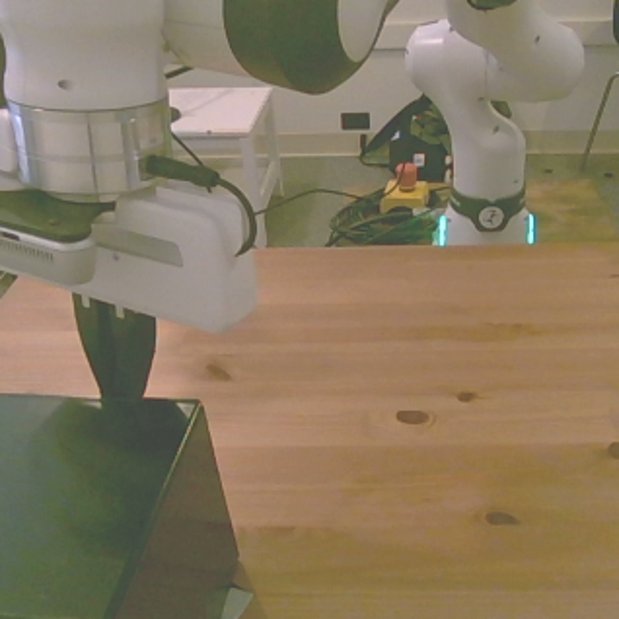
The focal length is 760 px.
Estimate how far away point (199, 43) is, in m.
0.437
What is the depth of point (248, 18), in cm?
40.6
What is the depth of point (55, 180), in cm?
40.7
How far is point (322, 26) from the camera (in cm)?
40.3
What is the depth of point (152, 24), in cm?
40.0
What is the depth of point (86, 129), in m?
0.394
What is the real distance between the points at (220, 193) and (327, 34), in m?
0.102
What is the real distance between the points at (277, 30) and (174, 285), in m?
0.150
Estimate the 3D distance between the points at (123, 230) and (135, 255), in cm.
1.6
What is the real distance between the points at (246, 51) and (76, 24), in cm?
9.0
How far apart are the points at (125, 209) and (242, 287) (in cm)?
7.7
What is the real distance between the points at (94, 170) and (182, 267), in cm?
6.8
